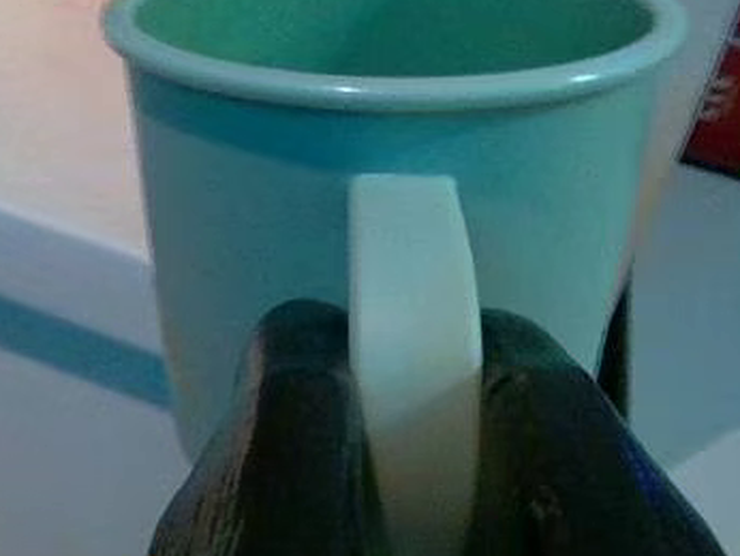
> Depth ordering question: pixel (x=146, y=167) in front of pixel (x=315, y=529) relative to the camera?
No
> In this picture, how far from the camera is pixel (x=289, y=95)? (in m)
0.094 m
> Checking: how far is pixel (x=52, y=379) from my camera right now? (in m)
0.304 m
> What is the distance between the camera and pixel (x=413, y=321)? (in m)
0.079 m
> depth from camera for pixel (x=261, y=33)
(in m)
0.159 m
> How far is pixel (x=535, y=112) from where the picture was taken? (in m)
0.100 m
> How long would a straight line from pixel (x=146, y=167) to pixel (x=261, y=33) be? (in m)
0.048 m
